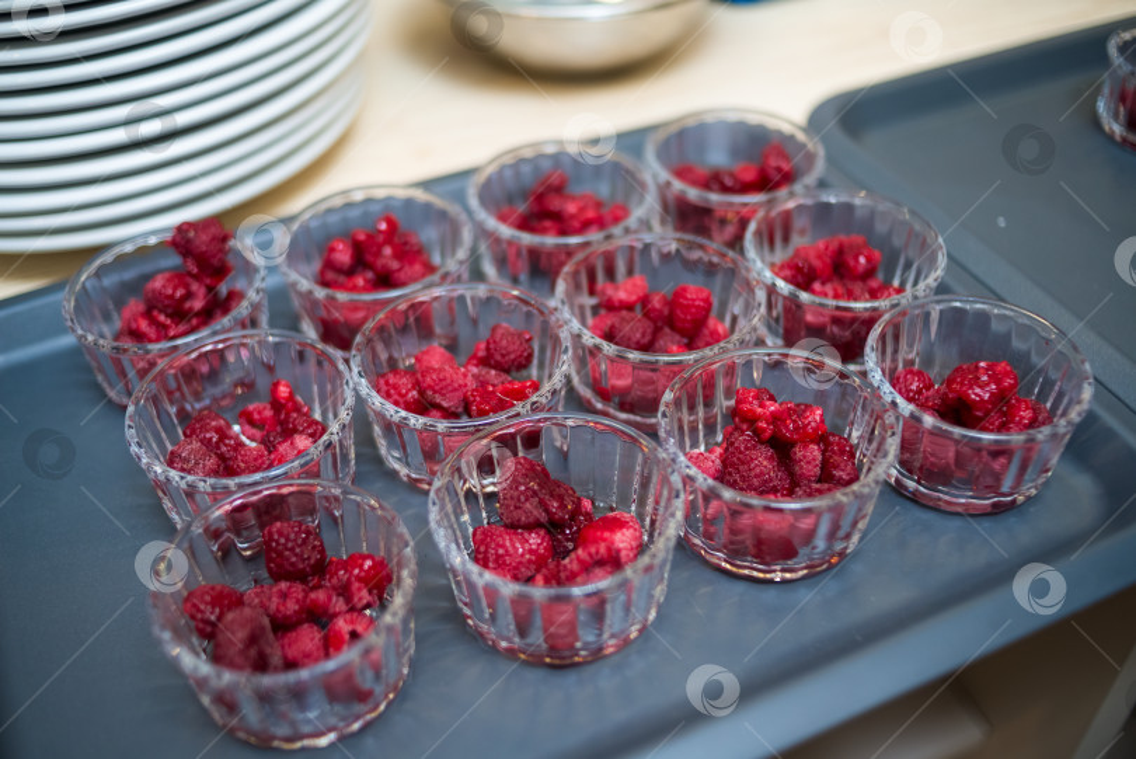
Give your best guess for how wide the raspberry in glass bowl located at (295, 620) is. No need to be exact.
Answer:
~3 inches
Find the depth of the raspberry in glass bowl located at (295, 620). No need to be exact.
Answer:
~18 inches
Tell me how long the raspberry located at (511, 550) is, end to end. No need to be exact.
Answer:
~1 inch
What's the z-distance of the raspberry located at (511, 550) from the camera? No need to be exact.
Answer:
~18 inches
